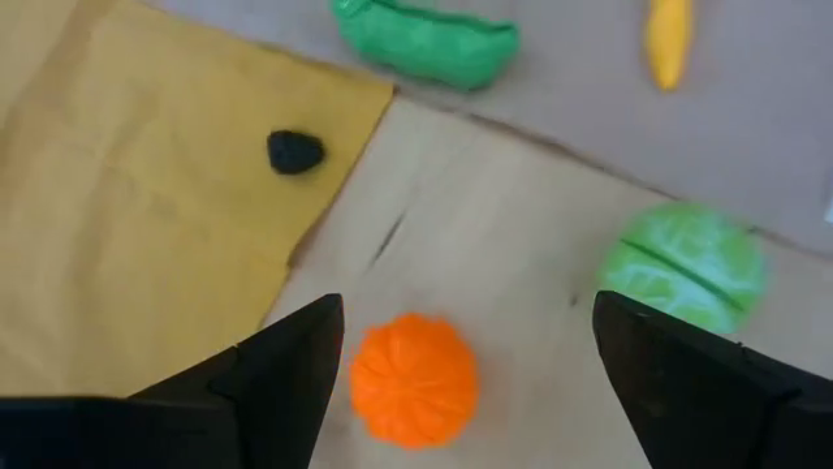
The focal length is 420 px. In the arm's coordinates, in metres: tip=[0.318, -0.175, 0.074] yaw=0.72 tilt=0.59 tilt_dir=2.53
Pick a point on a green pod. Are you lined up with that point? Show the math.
Green pod: at (456, 50)
Spot straight below the gripper: (472, 321)
Gap right in the picture ≈ -0.003 m
Gap up in the picture ≈ 0.115 m
Picture right, in the arm's axes = (cos(yaw), sin(yaw)) = (cos(0.72), sin(0.72)) = (0.752, 0.659)
Picture up, in the arm's axes = (-sin(yaw), cos(yaw)) = (-0.659, 0.752)
Move = gap right · picture right + gap up · picture up = -0.003 · (0.752, 0.659) + 0.115 · (-0.659, 0.752) = (-0.078, 0.085) m
Target = tip + move = (0.318, -0.175) + (-0.078, 0.085) = (0.240, -0.090) m
Length of the move = √((-0.078)² + 0.085²) = 0.115 m
Lined up (within 0.02 m)? 0.115 ≥ 0.02, so no
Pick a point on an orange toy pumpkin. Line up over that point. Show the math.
Orange toy pumpkin: at (411, 370)
Spot straight below the gripper: (472, 321)
Gap right in the picture ≈ -0.021 m
Gap up in the picture ≈ -0.018 m
Picture right, in the arm's axes = (cos(yaw), sin(yaw)) = (cos(0.72), sin(0.72)) = (0.752, 0.659)
Picture up, in the arm's axes = (-sin(yaw), cos(yaw)) = (-0.659, 0.752)
Move = gap right · picture right + gap up · picture up = -0.021 · (0.752, 0.659) + (-0.018) · (-0.659, 0.752) = (-0.004, -0.027) m
Target = tip + move = (0.318, -0.175) + (-0.004, -0.027) = (0.314, -0.202) m
Length of the move = √((-0.004)² + (-0.027)²) = 0.027 m
Lined up before moving (within 0.02 m)? 0.027 ≥ 0.02, so no
